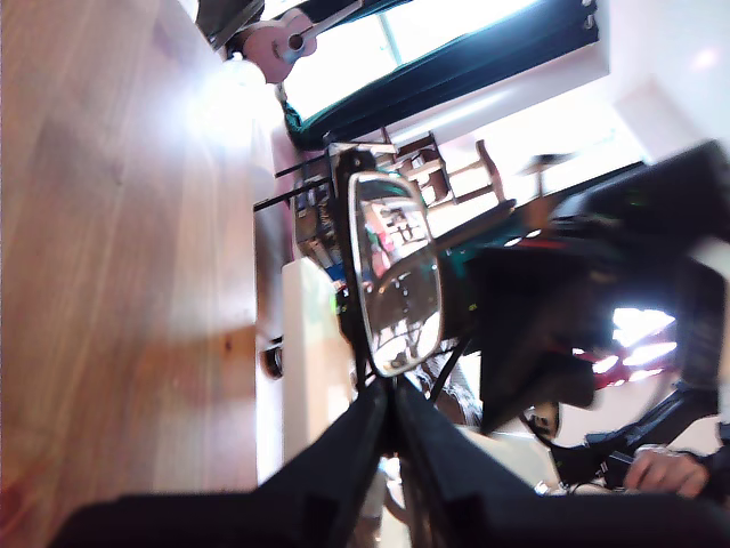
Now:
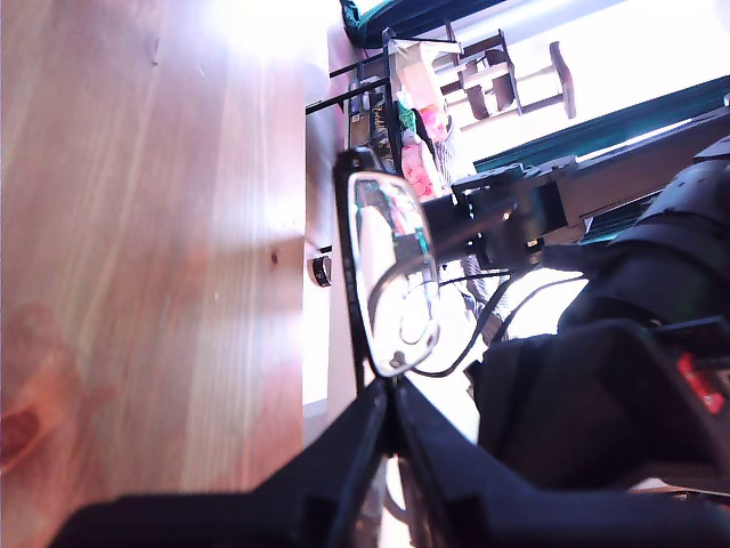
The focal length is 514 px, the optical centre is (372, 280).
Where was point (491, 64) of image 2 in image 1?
[424, 161]
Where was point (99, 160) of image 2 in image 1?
[74, 267]
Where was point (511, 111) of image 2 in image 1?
[447, 201]
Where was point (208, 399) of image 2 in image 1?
[169, 478]
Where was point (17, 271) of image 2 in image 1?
[5, 365]
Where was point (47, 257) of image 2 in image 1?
[30, 352]
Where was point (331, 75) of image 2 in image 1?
[277, 176]
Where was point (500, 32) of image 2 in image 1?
[430, 133]
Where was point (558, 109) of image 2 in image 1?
[489, 197]
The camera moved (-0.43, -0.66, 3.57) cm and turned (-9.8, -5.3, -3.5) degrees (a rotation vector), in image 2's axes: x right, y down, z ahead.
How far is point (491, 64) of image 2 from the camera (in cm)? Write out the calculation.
In image 1: (424, 161)
Lens distortion: small
With the camera's turn undone = (424, 161) rotated by (9.8, 5.3, 3.5) degrees = (488, 66)
Disparity in x = 488 - 491 = -3 px, too small to triangulate
Depth by eye: about 347.2 cm
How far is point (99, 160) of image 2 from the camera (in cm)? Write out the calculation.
In image 1: (74, 267)
Lens distortion: small
With the camera's turn undone = (74, 267) rotated by (9.8, 5.3, 3.5) degrees = (133, 164)
Disparity in x = 133 - 99 = 34 px
Pixels from centre = 133 - 372 = -239 px
Depth = (focal length * move right - pixels from centre * move ahead) / disparity = (514 * (-0.43) - (-239) * 3.57) / 34 = (-221.02 - (-853.23)) / 34 = 632.21 / 34 = 18.6 cm
